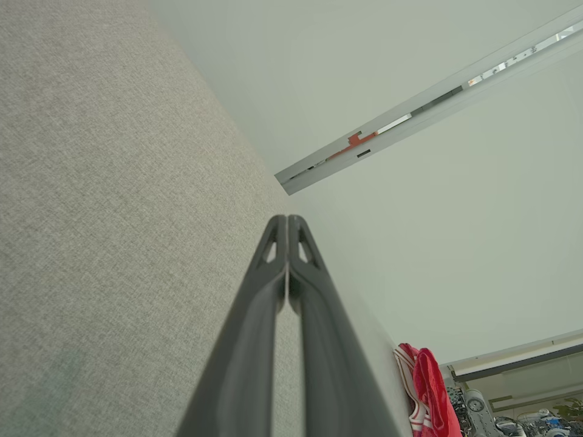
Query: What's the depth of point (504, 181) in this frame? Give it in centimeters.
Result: 76.0
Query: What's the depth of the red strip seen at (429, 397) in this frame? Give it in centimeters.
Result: 54.1
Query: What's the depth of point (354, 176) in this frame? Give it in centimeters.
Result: 78.9
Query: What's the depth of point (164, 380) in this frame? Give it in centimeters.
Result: 17.7
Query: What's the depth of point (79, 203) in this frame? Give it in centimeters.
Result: 17.0
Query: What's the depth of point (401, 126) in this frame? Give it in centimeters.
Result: 71.0
